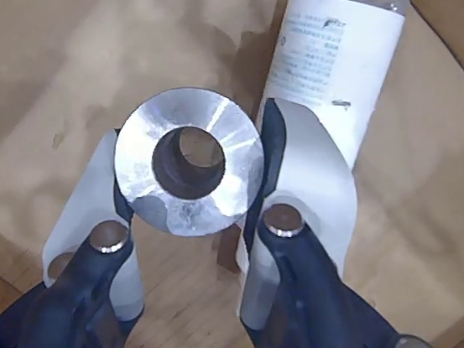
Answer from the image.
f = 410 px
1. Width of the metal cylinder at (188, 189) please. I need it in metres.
about 0.04 m
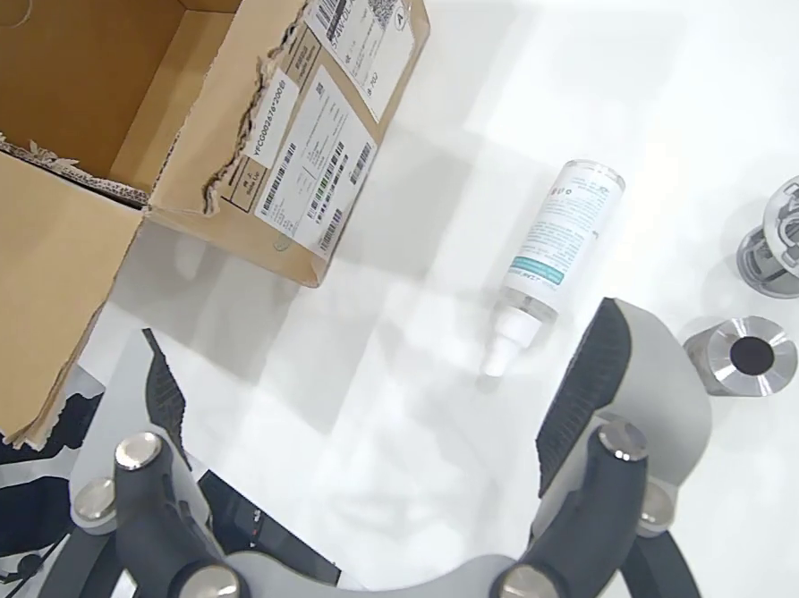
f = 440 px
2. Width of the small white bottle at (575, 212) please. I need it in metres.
about 0.03 m
